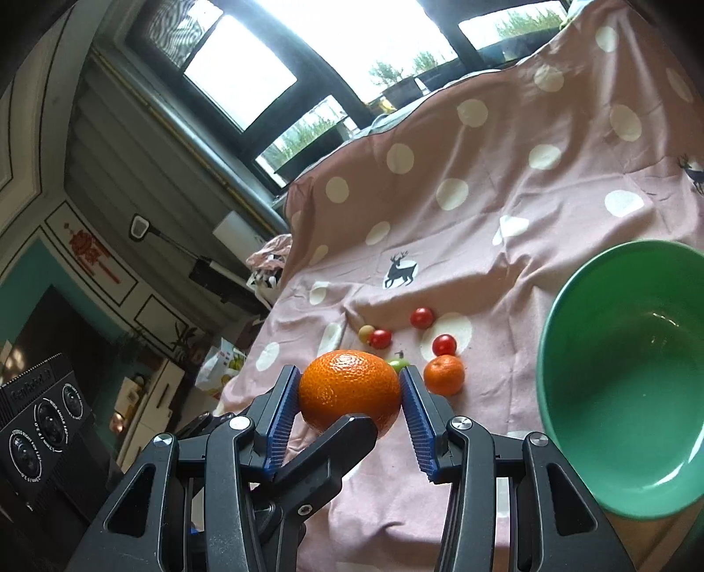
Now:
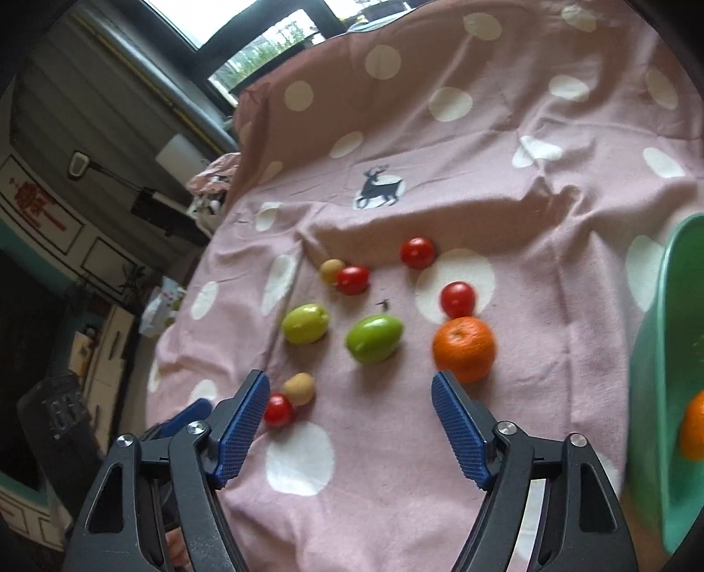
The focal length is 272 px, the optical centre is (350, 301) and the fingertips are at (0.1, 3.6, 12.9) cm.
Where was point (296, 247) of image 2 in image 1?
[342, 317]
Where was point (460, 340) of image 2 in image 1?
[437, 367]
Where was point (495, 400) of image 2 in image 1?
[466, 408]
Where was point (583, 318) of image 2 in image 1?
[524, 347]
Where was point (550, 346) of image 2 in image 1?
[502, 370]
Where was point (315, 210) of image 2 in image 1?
[355, 290]
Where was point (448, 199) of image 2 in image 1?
[441, 278]
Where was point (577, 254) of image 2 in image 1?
[522, 305]
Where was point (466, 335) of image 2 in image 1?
[441, 364]
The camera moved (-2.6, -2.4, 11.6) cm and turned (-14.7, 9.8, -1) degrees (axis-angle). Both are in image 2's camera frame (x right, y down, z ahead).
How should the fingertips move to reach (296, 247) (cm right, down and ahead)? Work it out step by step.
Match in image 1: (342, 317)
Lens distortion: small
With the camera's turn undone = (342, 317) rotated by (14.7, -9.8, 1) degrees = (294, 245)
Disparity in x = 294 - 296 = -2 px, too small to triangulate
Depth ~ 28.7 cm
Right of the camera ~ -5.9 cm
Down from the camera ~ -5.9 cm
Offset = (right, down, depth) - fingertips = (-5.9, -5.9, 28.7) - (0.1, 3.6, 12.9) = (-6.0, -9.5, 15.8) cm
Is that point where the fingertips would close? no
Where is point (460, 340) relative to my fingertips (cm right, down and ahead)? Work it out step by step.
Match in image 1: (437, 367)
Lens distortion: small
With the camera's turn undone = (437, 367) rotated by (14.7, -9.8, 1) degrees = (386, 296)
Disparity in x = 386 - 460 = -74 px
Pixels from centre = 386 - 350 = 36 px
Depth = (focal length * move right - pixels from centre * move ahead) / disparity = (272 * (-2.6) - 36 * 11.6) / (-74) = (-707.2 - 417.6) / (-74) = -1124.8 / (-74) = 15.2 cm
Right of the camera ~ 6.5 cm
Down from the camera ~ 2.3 cm
Offset = (right, down, depth) - fingertips = (6.5, 2.3, 15.2) - (0.1, 3.6, 12.9) = (6.4, -1.3, 2.3) cm
Is that point where the fingertips would close? no
